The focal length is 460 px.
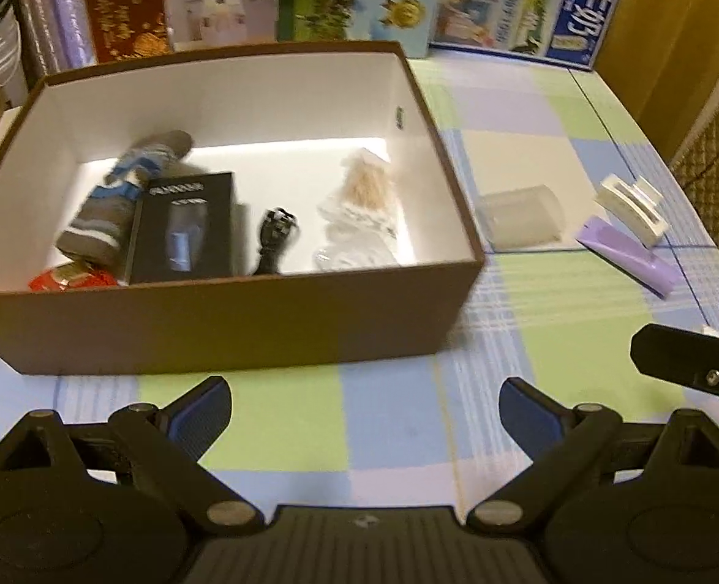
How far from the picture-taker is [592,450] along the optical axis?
76mm

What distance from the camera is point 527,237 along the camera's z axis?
399mm

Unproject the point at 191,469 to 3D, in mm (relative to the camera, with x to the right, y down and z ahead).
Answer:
(-29, 31, 72)

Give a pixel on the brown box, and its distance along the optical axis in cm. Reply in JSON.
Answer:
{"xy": [206, 321], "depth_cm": 24.8}

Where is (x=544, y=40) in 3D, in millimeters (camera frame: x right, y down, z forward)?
(275, -372, 564)

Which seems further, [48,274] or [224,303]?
[48,274]

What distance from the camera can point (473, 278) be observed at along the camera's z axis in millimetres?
246

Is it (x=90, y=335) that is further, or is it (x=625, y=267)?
(x=625, y=267)

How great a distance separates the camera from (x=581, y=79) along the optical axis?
590mm

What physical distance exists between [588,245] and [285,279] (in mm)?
315

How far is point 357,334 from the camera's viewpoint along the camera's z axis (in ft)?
0.94

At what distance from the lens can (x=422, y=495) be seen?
0.903 feet

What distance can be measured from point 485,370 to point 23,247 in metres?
0.39

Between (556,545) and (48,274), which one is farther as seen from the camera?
(48,274)

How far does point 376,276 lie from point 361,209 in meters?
0.16

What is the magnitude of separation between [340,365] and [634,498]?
274mm

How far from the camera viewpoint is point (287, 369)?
318 mm

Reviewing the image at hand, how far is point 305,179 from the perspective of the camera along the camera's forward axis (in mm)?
417
